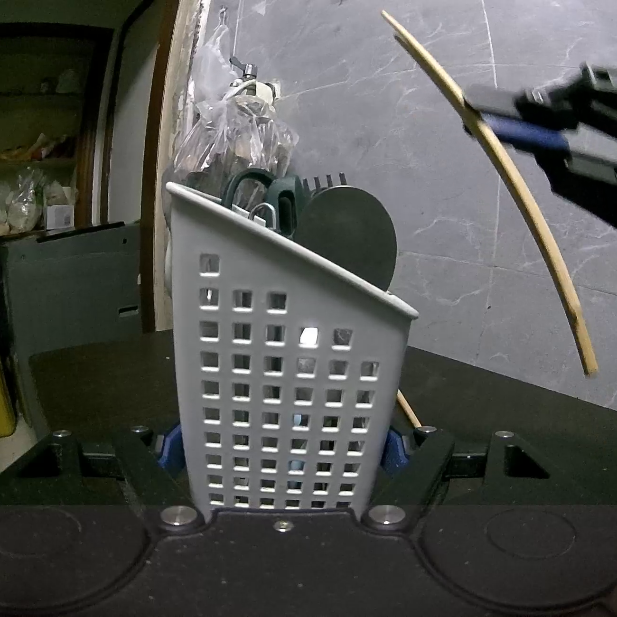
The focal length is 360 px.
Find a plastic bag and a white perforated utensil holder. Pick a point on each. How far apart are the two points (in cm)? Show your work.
Plastic bag: at (238, 134), depth ≈ 49.2 cm
White perforated utensil holder: at (288, 348), depth ≈ 9.5 cm
Difference in the image plane ≈ 31.5 cm
Depth difference = 49.2 - 9.5 = 39.7 cm
Straight-line distance = sqrt(difference in the image plane^2 + depth difference^2) = sqrt(31.5^2 + 39.7^2) = 50.7 cm
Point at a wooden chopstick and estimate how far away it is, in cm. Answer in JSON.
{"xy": [497, 153], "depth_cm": 13.3}
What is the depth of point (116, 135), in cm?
142.2
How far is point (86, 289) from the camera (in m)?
0.981
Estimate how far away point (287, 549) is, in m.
0.052
